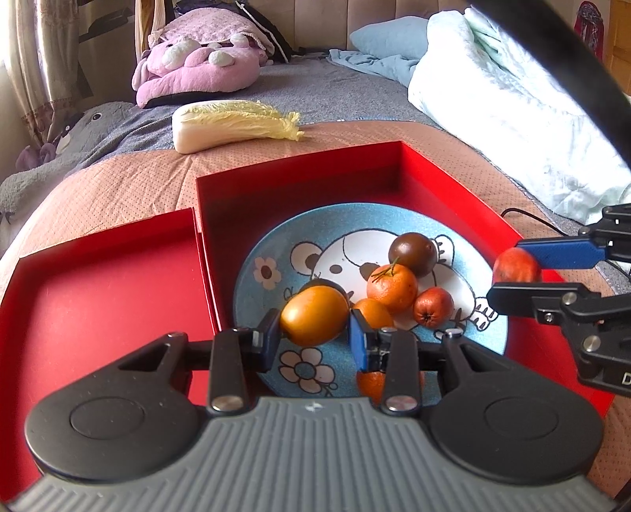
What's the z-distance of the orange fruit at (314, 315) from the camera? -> About 14.3 centimetres.
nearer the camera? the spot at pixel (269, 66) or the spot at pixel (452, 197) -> The spot at pixel (452, 197).
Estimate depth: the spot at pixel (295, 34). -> About 138.0 centimetres.
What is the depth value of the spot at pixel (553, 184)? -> About 33.3 centimetres.
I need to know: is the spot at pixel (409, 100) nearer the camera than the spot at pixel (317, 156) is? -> No.
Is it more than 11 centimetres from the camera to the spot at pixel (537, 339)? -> Yes.
